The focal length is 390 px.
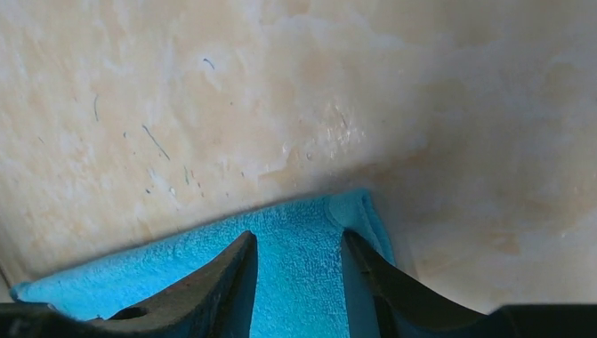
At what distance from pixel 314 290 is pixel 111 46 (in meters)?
0.159

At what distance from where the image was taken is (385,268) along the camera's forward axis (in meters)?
0.101

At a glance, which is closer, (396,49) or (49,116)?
(396,49)

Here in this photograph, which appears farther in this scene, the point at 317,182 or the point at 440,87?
the point at 317,182

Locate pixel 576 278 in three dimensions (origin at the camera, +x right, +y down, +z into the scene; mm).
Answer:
(80, 32, 106)

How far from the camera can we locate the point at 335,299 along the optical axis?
0.167 m

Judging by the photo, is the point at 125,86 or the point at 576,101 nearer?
the point at 576,101

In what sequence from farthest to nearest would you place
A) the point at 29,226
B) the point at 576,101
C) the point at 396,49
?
the point at 29,226 → the point at 396,49 → the point at 576,101

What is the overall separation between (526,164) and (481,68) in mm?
29

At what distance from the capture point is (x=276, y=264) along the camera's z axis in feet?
0.593

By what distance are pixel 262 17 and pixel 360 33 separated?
4.0cm

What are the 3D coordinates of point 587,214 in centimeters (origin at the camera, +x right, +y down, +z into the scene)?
(7.8, 1.2, 9.9)

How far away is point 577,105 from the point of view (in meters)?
0.093

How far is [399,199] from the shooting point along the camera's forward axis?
0.133 m

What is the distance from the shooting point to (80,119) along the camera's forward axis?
25.1 centimetres

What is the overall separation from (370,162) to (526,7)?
0.063 metres

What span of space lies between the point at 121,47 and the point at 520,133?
0.603ft

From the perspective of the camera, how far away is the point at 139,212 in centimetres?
24.8

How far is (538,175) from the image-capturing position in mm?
103

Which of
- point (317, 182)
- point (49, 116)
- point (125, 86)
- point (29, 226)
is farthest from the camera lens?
point (29, 226)

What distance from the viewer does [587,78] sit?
0.296ft

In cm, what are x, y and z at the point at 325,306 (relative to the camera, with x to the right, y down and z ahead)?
(1.2, 6.2, 17.2)

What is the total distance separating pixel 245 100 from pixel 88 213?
0.676ft
